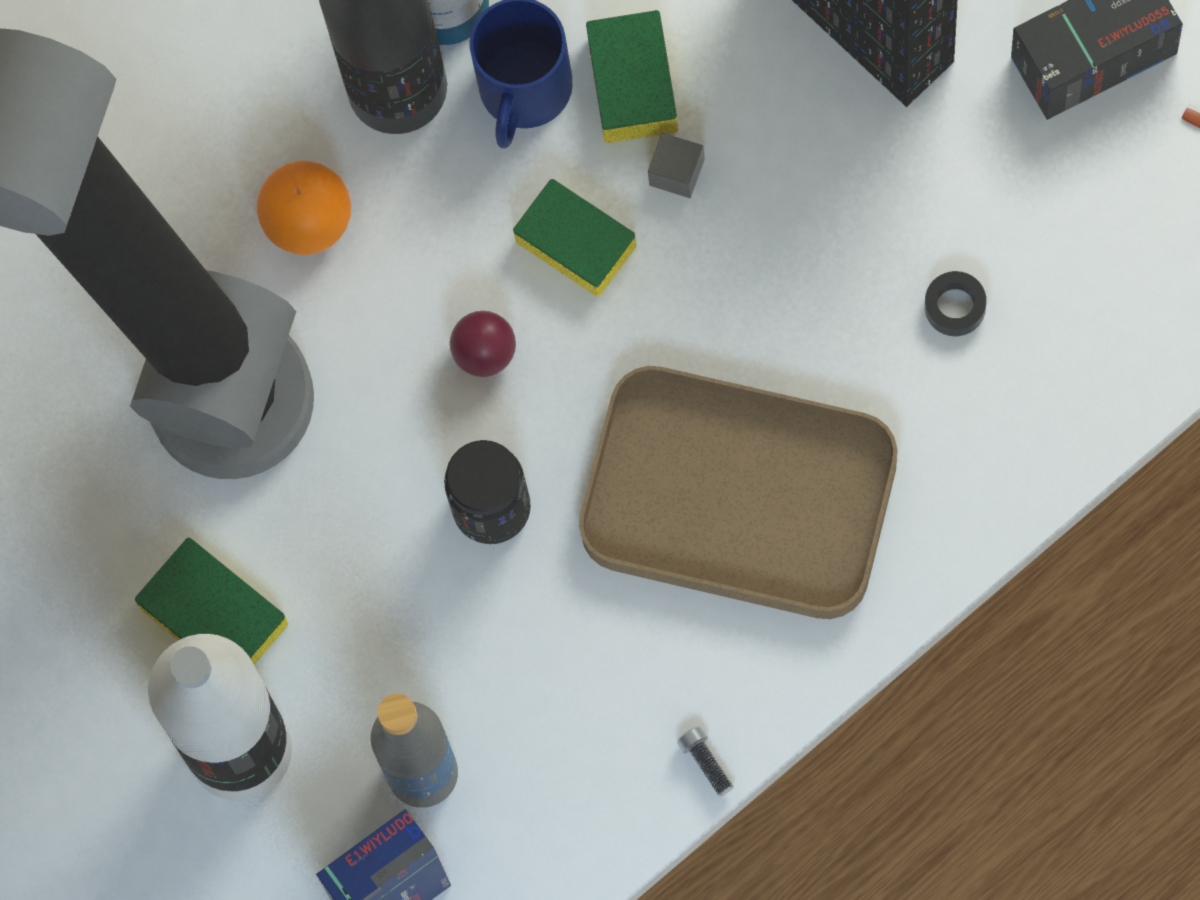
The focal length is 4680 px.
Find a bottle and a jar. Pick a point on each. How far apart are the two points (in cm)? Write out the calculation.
Bottle: pixel (413, 752), depth ≈ 375.8 cm
Jar: pixel (487, 492), depth ≈ 387.9 cm
Gap across the image ≈ 21.5 cm
Depth gap = 387.9 - 375.8 = 12.1 cm
Distance = √(gap across the image² + depth gap²) = √(21.5² + 12.1²) = 24.7 cm
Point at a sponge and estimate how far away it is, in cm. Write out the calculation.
Position in the image: (209, 602)
Edge pixels: (160, 569), (263, 653)
Span in pixels = √((263 - 160)² + (653 - 569)²) = 133 px
True span ≈ 11.4 cm
Distance = focal length · true span / span in pixels = 4680 · 11.4 / 133 = 401.1 cm
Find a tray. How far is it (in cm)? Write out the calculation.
Position in the image: (738, 492)
Edge pixels: (595, 458), (882, 525)
Span in pixels = √((882 - 595)² + (525 - 458)²) = 295 px
True span ≈ 25.1 cm
Distance = focal length · true span / span in pixels = 4680 · 25.1 / 295 = 398.2 cm
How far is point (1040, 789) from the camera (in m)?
4.716
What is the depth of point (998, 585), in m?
3.951
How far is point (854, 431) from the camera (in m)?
3.981
